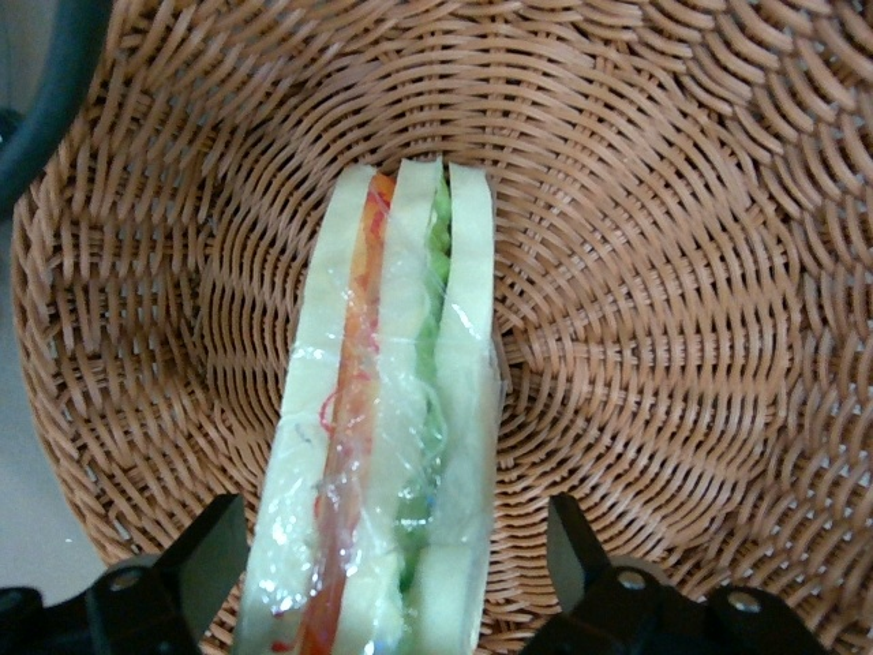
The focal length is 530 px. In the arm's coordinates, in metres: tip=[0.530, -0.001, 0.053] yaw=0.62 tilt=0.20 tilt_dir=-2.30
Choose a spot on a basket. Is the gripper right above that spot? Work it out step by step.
Basket: pixel (655, 273)
Where the gripper would land: (428, 450)
Gap right in the picture ≈ 0.077 m
Gap up in the picture ≈ 0.068 m
Picture right, in the arm's axes = (cos(yaw), sin(yaw)) = (cos(0.62), sin(0.62)) = (0.814, 0.581)
Picture up, in the arm's axes = (-sin(yaw), cos(yaw)) = (-0.581, 0.814)
Move = gap right × picture right + gap up × picture up = 0.077 × (0.814, 0.581) + 0.068 × (-0.581, 0.814) = (0.023, 0.100) m
New position = tip + move = (0.530, -0.001) + (0.023, 0.100) = (0.553, 0.099) m
Distance to move = √(0.023² + 0.100²) = 0.103 m
Lined up (within 0.02 m)? 0.103 ≥ 0.02, so no
